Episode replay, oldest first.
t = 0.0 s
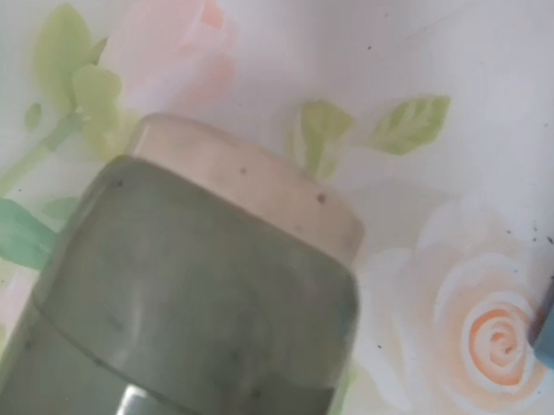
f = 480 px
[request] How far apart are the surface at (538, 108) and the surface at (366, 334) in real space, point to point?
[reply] It comes to 3.9 inches.
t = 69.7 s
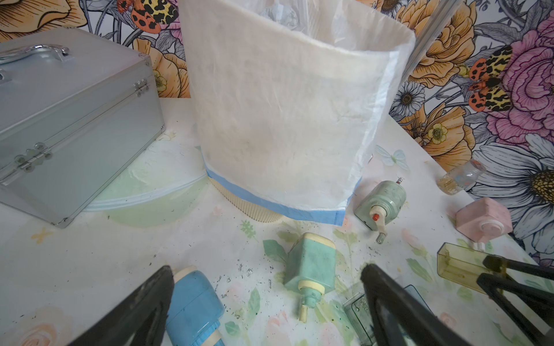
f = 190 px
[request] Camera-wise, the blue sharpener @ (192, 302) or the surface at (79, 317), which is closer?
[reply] Pretty sure it's the blue sharpener @ (192, 302).
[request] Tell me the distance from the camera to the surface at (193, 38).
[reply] 7.7 inches or so.
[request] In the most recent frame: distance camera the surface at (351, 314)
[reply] Around 12.3 inches.
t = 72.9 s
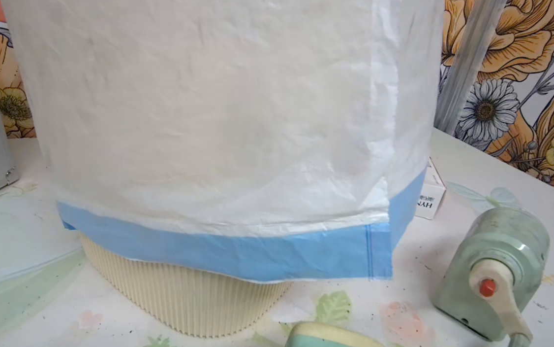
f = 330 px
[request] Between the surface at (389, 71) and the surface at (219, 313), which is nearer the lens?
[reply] Closer: the surface at (389, 71)
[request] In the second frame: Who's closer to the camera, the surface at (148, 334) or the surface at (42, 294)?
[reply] The surface at (148, 334), I think.
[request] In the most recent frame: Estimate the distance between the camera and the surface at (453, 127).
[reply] Approximately 32.3 inches.
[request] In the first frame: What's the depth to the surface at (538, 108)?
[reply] Maybe 7.5 inches.
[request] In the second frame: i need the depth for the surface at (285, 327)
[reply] Close to 11.3 inches.
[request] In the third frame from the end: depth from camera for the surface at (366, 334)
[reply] 6.8 inches or so.
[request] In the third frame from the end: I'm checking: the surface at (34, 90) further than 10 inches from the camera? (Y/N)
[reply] N
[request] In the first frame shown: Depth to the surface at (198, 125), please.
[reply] About 6.0 inches from the camera.
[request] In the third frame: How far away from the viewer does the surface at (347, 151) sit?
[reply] The depth is 5.8 inches.
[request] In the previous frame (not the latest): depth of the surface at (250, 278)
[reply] That's 12.4 inches.
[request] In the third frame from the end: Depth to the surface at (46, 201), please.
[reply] Roughly 5.6 inches.
